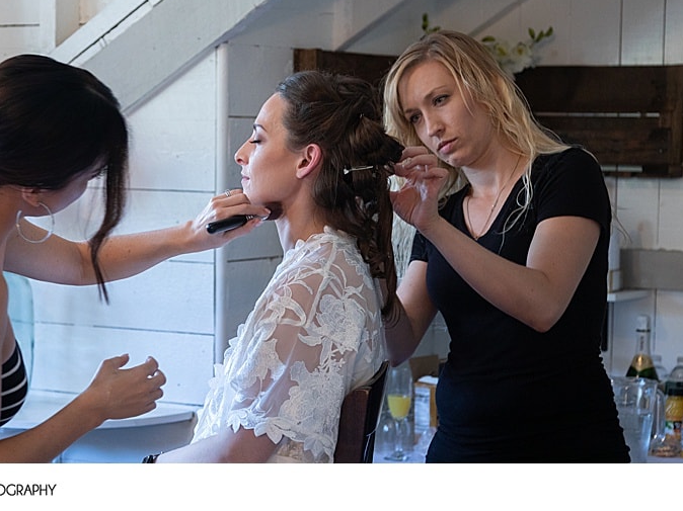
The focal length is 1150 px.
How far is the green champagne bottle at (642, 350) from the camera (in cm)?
243.0
